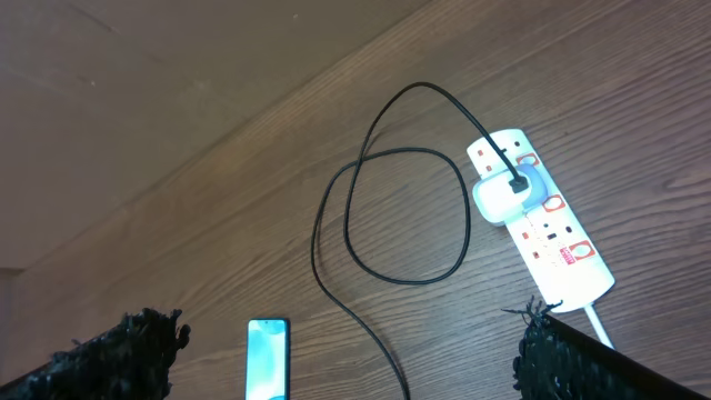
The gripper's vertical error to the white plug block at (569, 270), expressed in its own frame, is 5.6 in down.
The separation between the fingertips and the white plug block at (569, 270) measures 13.5 in.
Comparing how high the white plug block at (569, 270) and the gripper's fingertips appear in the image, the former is higher.
